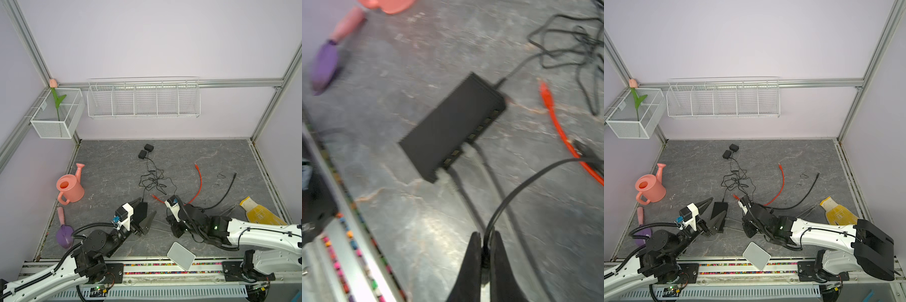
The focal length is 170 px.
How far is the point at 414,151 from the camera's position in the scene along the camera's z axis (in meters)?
0.23

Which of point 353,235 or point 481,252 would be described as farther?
point 353,235

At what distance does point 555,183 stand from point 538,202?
28 mm

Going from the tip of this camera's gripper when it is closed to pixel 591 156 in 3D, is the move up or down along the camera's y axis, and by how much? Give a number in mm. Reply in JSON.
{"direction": "up", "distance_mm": 42}

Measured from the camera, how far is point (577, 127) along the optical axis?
0.18 metres

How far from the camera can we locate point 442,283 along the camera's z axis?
19.3 centimetres

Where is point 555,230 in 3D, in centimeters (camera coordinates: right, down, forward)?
(10.7, 7.9, 16.4)

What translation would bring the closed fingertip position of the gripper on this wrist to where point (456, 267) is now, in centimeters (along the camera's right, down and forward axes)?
(-1.1, 7.2, 9.8)

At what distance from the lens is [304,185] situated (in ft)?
0.97

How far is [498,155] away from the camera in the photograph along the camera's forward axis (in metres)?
0.21

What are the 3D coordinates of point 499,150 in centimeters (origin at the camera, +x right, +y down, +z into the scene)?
(6.3, -0.1, 21.4)

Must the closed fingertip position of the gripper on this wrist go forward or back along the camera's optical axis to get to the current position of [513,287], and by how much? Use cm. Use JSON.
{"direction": "back", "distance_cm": 3.5}

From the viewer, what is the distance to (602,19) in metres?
0.21

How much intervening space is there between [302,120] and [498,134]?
1.238 feet

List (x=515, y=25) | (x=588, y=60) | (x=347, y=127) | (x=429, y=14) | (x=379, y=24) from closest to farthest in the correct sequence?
(x=588, y=60) < (x=515, y=25) < (x=347, y=127) < (x=429, y=14) < (x=379, y=24)

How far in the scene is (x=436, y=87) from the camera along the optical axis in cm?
28.9

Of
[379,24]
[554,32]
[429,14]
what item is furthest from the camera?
[379,24]

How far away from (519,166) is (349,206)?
24.3 centimetres

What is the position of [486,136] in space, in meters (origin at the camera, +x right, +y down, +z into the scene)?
(0.048, -0.019, 0.228)

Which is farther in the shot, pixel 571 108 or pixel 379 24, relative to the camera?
pixel 379 24

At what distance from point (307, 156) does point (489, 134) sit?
30.7cm

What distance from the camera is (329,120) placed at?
14.00 inches

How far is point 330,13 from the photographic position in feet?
1.52

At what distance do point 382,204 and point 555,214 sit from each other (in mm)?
221

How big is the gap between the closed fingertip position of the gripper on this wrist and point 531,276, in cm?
11.4

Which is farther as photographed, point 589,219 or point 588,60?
point 588,60

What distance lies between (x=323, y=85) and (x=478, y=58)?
0.32m
